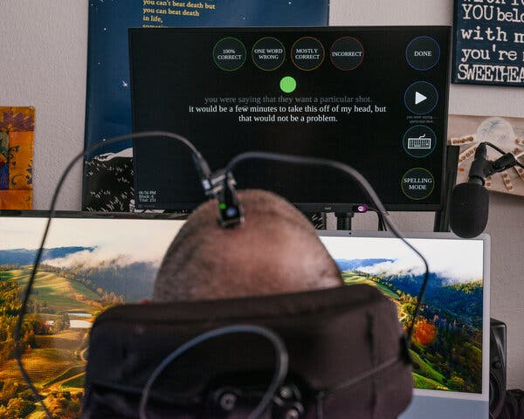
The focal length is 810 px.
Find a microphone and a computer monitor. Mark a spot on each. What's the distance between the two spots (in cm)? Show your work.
Microphone: pixel (475, 194), depth ≈ 143.5 cm
Computer monitor: pixel (294, 110), depth ≈ 154.4 cm
Difference in the image plane ≈ 35.4 cm
Depth difference = 154.4 - 143.5 = 10.9 cm
Total distance = √(difference in the image plane² + depth difference²) = √(35.4² + 10.9²) = 37.0 cm
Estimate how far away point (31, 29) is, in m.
1.907
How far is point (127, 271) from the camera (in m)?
1.558
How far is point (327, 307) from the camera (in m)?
0.860
